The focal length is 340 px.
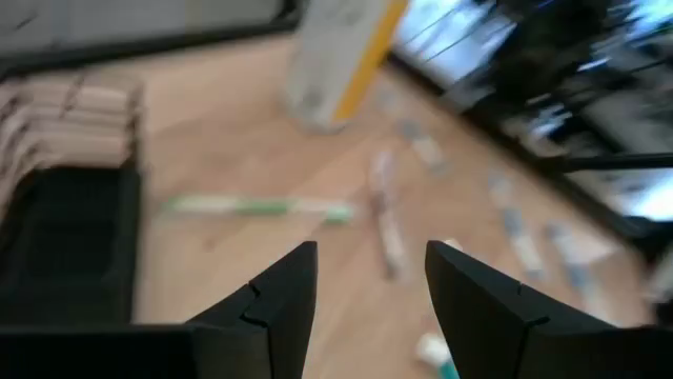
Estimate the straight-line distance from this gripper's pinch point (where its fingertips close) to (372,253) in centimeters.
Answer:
25.1

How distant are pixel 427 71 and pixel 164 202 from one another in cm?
57.1

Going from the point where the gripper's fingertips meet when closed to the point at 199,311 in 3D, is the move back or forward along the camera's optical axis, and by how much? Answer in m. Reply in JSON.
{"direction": "forward", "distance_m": 0.144}

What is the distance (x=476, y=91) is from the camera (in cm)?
66.3

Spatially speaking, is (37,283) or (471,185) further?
(471,185)

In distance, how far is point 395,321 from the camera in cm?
31.4

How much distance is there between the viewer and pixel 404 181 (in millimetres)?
456

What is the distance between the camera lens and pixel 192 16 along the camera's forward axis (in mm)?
2096

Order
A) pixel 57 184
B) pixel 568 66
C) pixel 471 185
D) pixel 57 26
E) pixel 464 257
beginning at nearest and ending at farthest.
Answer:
pixel 464 257 → pixel 57 184 → pixel 568 66 → pixel 471 185 → pixel 57 26

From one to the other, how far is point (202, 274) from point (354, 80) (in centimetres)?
27.4

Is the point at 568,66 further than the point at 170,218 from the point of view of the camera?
Yes

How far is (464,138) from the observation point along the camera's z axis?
60.4cm

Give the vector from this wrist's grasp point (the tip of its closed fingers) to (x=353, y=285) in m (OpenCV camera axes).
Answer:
(0.004, 0.068, 0.212)

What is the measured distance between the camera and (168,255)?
27.1 centimetres

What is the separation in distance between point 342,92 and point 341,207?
14.8cm

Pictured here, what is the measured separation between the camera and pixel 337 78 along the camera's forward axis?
404 millimetres

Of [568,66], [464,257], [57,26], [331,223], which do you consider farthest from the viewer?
[57,26]

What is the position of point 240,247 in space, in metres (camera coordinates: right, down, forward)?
(-0.087, 0.048, 0.300)

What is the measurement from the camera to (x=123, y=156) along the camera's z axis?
31.3 cm

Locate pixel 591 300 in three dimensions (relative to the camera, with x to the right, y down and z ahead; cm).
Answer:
(32.8, 14.0, 43.8)

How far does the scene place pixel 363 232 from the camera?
0.368m

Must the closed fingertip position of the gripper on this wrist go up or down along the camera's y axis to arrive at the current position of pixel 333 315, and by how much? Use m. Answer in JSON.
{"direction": "down", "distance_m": 0.087}

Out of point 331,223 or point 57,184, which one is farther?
point 331,223

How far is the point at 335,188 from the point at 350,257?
90 millimetres

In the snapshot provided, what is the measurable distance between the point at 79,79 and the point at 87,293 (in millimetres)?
247

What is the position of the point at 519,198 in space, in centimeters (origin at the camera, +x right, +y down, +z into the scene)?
(29.2, 0.9, 54.7)

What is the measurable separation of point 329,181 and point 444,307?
315mm
